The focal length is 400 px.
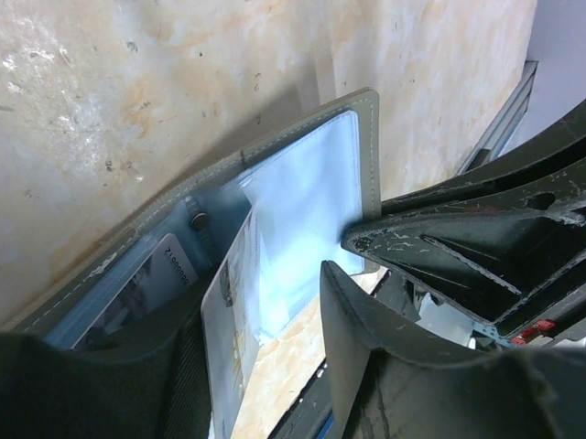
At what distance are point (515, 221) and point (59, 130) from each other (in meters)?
0.169

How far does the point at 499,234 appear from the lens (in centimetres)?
17.4

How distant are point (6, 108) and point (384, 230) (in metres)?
0.146

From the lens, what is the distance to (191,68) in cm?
11.6

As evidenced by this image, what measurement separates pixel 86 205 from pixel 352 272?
0.466ft

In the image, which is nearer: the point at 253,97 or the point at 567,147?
the point at 253,97

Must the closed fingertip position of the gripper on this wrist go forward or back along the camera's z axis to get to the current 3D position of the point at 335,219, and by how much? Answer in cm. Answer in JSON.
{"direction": "forward", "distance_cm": 3.2}

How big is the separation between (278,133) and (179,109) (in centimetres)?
3.9

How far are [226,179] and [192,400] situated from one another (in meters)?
0.071

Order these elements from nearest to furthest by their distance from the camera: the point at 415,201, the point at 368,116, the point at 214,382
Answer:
the point at 214,382 < the point at 368,116 < the point at 415,201

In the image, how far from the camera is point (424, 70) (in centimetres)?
25.8

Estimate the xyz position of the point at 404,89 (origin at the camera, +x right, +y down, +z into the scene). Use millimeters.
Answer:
(67, -79, 242)

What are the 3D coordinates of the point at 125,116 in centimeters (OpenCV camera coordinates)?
(-4.5, -2.8, 10.4)

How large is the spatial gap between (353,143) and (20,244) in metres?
0.122

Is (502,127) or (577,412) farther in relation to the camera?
(502,127)

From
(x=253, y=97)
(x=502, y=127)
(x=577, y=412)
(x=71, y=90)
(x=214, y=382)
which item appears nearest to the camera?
(x=577, y=412)

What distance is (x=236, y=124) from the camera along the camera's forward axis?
5.44 inches

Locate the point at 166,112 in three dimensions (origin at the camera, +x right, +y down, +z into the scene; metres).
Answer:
(-0.037, -0.031, 0.113)

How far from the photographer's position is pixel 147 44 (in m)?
0.103

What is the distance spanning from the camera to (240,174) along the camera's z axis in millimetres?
135

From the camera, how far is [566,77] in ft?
1.805

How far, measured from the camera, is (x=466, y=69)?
33.0 cm

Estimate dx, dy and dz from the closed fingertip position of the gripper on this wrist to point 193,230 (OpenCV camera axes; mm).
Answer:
(-26, -16, -18)

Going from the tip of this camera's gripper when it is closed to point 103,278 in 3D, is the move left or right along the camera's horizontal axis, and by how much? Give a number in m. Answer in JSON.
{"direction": "left", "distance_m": 0.044}

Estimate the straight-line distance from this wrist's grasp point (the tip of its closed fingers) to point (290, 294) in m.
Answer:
0.040

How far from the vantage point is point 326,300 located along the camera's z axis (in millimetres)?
126

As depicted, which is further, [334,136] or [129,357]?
[334,136]
